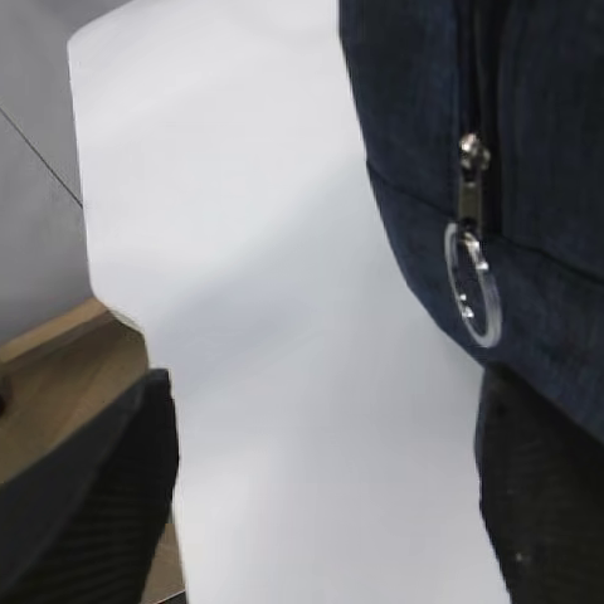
Input: To grab the zipper slider located at (475, 157), do I steer left or right? Return JSON.
Output: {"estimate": "right"}
Input: Report the zipper slider located at (475, 157)'s offset above or below the gripper's aim line in the gripper frame. Report lengths in m. Return JSON. Use signs: + is down.
Output: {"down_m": -0.044}
Input: how far do I still have to push forward to be even with the zipper slider located at (475, 157)
Report lengths in m. Return JSON.
Output: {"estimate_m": 0.023}
